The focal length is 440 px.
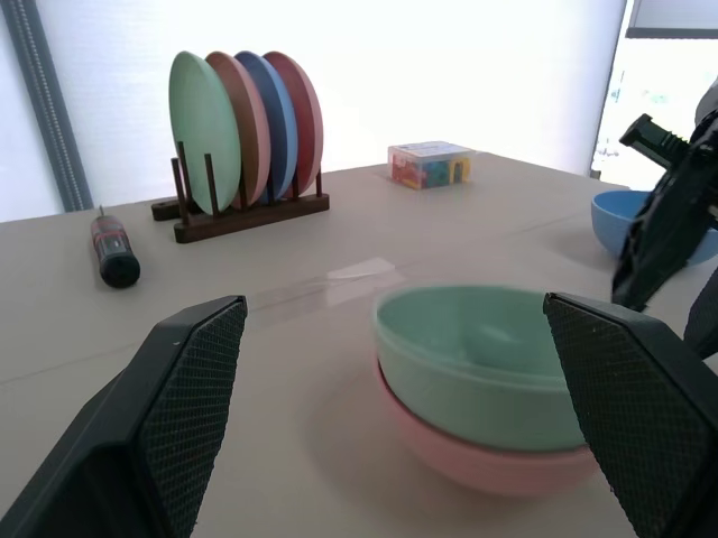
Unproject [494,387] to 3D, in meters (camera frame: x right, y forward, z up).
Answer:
(0.055, 0.178, -0.047)

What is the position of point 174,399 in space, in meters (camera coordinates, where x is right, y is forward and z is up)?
(-0.027, 0.065, -0.019)

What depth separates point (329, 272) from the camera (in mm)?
470

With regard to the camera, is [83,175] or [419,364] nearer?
[419,364]

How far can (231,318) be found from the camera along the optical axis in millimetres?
95

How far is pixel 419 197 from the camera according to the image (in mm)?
706

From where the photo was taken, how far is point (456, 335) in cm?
28.8

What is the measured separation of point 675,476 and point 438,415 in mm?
143

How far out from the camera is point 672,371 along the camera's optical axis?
64 mm

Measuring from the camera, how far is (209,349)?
79mm

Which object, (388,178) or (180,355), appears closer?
(180,355)

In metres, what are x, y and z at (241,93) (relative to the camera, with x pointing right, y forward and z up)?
(-0.137, 0.516, 0.208)

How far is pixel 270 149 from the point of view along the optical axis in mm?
557

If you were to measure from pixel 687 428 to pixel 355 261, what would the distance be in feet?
1.443

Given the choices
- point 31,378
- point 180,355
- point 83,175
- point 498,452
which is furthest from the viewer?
point 83,175

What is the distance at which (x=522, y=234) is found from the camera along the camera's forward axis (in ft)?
1.808

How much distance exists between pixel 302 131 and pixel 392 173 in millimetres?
271

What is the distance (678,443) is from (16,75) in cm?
93.2

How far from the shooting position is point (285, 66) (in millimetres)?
552

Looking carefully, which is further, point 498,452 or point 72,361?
point 72,361

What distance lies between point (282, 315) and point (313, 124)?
28.7cm

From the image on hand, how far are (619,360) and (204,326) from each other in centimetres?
7.2

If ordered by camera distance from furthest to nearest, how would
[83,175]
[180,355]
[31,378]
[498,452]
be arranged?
[83,175], [31,378], [498,452], [180,355]
